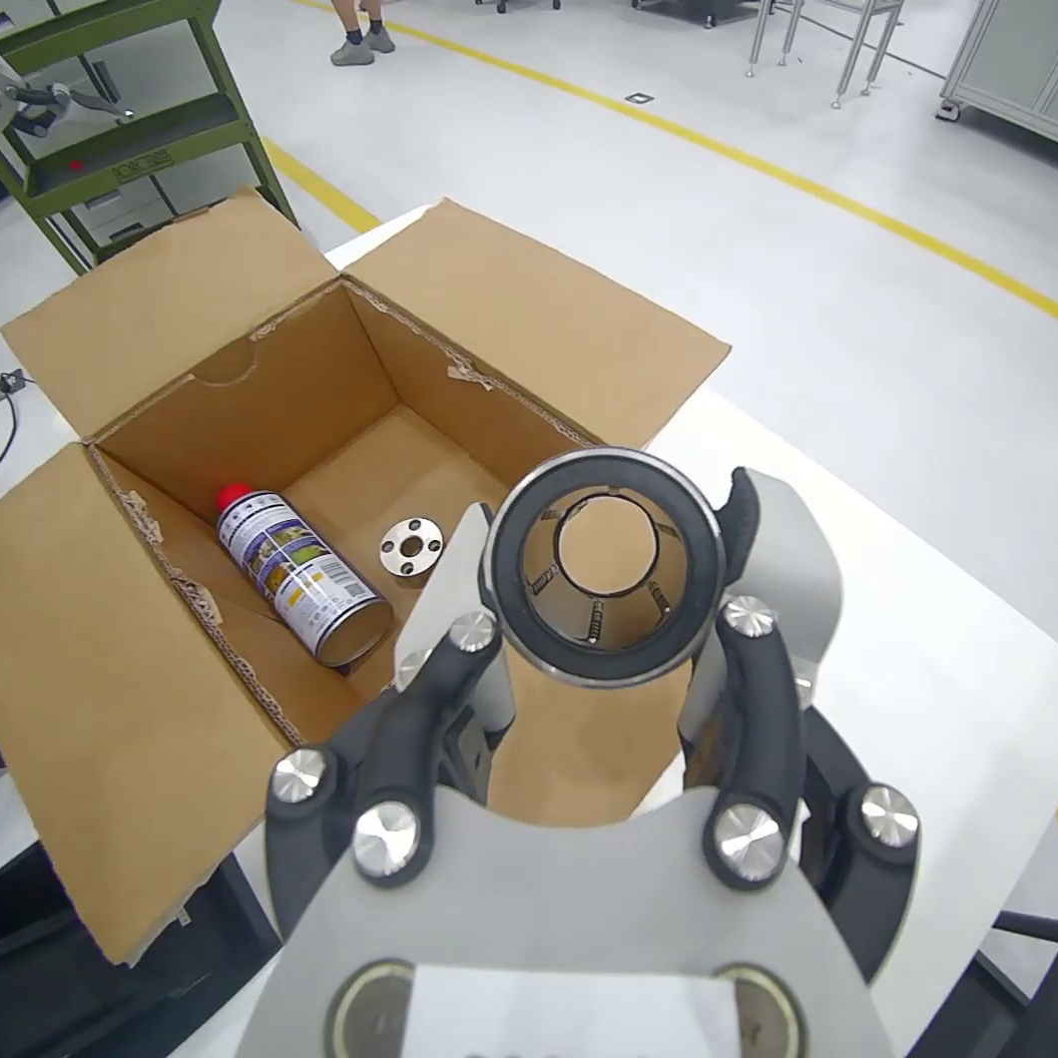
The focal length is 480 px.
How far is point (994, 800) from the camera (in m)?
0.333
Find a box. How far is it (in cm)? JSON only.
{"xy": [166, 643], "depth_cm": 24.7}
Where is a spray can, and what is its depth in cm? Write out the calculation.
Location: (295, 575)
Edge pixels: (266, 600), (325, 543)
Span in the image = sqrt((325 - 266)**2 + (600 - 543)**2) = 82 px
Actual span ~ 5.9 cm
Distance = focal length * actual span / span in the image = 480 * 5.9 / 82 = 34.5 cm
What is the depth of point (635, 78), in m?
2.479
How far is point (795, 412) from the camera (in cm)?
132.7
